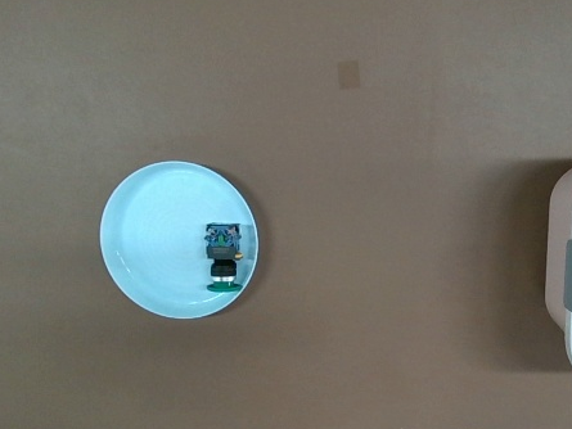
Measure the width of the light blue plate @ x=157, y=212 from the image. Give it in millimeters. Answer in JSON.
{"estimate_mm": 185}
